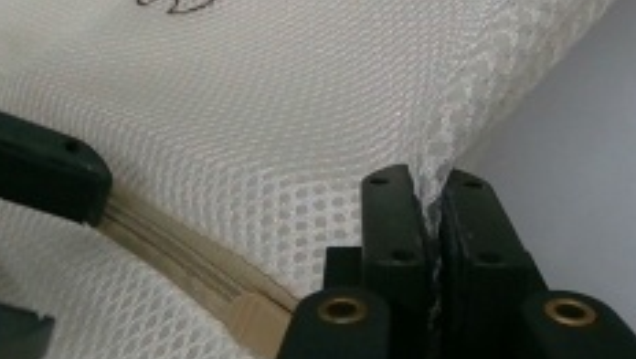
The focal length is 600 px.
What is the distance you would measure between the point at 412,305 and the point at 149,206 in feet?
0.35

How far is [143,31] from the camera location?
9.41 inches

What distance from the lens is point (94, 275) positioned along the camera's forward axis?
0.546ft

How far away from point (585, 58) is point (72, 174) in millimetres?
148

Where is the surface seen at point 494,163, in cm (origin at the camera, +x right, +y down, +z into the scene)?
(4.9, -0.5, 16.3)

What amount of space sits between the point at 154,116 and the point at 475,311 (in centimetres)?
14.5

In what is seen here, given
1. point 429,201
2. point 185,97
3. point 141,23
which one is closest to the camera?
point 429,201

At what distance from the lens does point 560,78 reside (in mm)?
173

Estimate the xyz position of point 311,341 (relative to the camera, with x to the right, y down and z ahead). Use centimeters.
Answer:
(-0.1, 1.8, 6.5)

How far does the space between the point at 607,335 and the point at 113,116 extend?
0.562 feet

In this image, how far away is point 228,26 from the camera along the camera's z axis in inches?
8.74

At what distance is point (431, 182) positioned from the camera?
0.348 feet

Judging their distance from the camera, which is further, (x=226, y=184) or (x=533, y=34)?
(x=226, y=184)

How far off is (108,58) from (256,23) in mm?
58

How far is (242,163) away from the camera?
0.540 feet

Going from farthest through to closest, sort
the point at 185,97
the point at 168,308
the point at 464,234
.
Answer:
the point at 185,97 > the point at 168,308 > the point at 464,234

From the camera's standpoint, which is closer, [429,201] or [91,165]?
[429,201]

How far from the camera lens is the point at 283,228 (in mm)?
134

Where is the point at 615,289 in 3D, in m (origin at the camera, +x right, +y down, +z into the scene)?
(0.071, 0.026, 0.135)

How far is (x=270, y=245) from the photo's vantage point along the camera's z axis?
13.4 cm

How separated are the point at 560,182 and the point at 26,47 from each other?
21.8 cm

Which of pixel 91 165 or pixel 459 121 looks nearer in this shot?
pixel 459 121

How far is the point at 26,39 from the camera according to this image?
26.2 cm
